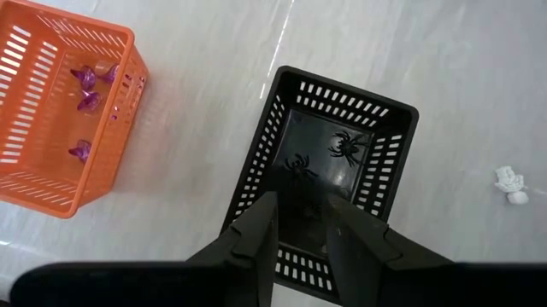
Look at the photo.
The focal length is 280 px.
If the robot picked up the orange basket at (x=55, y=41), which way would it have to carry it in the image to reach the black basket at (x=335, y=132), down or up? down
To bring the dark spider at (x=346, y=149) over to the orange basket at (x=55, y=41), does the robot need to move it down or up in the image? up
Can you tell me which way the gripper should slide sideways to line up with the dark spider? right
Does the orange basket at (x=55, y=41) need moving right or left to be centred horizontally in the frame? right
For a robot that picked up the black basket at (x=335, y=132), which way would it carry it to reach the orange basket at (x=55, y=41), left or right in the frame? left
